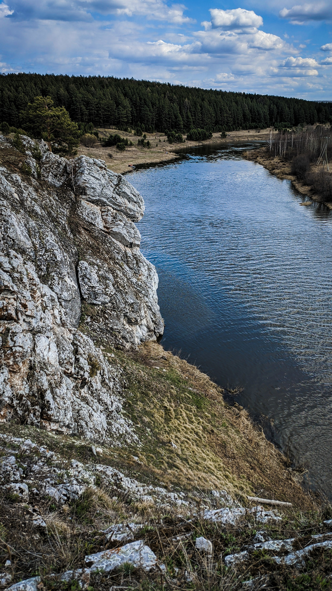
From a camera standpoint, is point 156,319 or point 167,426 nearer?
point 167,426

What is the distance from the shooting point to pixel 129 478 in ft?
32.7

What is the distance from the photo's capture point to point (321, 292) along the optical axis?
29.0 meters

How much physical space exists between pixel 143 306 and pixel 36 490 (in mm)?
15713

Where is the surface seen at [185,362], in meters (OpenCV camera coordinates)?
(1.27, 4.45, 21.17)

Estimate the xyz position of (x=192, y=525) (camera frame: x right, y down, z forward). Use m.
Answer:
(0.55, 4.79, 6.67)

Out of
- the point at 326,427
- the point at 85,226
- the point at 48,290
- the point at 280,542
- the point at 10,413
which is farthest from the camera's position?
the point at 85,226

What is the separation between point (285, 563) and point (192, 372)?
14.3m

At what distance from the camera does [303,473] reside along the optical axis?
15.1 m

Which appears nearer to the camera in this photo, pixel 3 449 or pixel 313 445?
pixel 3 449

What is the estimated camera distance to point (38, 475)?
309 inches

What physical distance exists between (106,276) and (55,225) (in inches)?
166

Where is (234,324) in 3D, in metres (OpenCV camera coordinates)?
(5.45, 2.30, 25.56)

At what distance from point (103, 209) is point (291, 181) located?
6423 cm

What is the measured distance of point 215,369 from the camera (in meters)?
21.5

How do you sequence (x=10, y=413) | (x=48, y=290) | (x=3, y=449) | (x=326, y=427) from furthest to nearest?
(x=326, y=427) > (x=48, y=290) > (x=10, y=413) > (x=3, y=449)

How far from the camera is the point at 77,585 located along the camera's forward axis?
5.09 m

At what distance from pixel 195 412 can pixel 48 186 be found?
16236 mm

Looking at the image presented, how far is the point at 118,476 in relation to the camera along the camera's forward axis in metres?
9.62

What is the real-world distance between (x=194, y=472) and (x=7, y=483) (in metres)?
8.01

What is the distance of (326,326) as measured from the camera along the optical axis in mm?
24609

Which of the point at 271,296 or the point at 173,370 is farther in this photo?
the point at 271,296

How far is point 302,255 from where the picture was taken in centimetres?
3644
